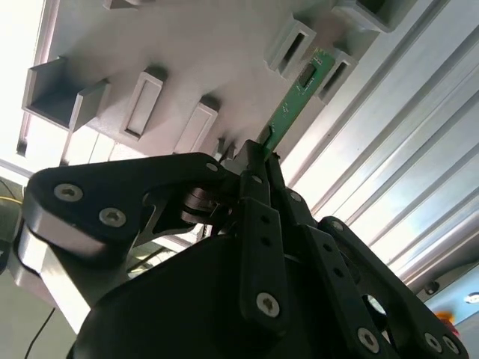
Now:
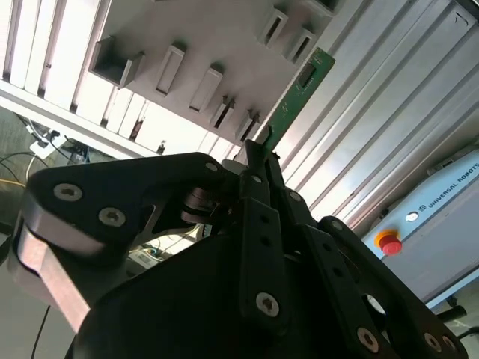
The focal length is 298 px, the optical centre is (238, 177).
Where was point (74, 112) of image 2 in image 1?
[23, 154]
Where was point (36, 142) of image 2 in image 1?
hidden
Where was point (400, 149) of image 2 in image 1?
[460, 209]
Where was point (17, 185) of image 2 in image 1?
[13, 202]
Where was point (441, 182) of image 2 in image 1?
out of view
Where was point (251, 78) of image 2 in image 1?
[258, 116]
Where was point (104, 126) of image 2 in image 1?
hidden
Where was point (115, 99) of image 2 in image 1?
[76, 139]
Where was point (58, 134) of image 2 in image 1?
hidden
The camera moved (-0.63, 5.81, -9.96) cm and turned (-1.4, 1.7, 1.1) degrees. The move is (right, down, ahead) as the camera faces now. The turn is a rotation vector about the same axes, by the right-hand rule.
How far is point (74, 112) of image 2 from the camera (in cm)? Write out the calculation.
Same point in image 1: (23, 154)
Lens distortion: small
With the camera's turn undone = (23, 154) rotated by (1.4, -1.7, -1.1) degrees = (8, 150)
Shift in x = 8 - 74 = -66 px
Pixels from centre = 8 - 238 = -230 px
Depth = (focal length * move right - pixels from centre * move ahead) / shift = (298 * (-0.63) - (-230) * (-9.96)) / (-66) = (-187.74 - 2290.8) / (-66) = -2478.54 / (-66) = 37.6 cm
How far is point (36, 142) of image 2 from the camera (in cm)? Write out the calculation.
Same point in image 1: hidden, so can't triangulate
Depth by eye: about 126.4 cm
